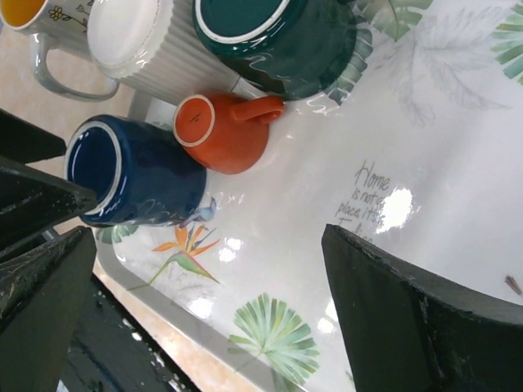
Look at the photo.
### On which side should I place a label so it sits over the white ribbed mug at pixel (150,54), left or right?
Left.

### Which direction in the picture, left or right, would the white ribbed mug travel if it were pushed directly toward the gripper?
Right.

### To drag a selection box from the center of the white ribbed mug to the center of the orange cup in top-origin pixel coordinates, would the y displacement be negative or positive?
Positive.

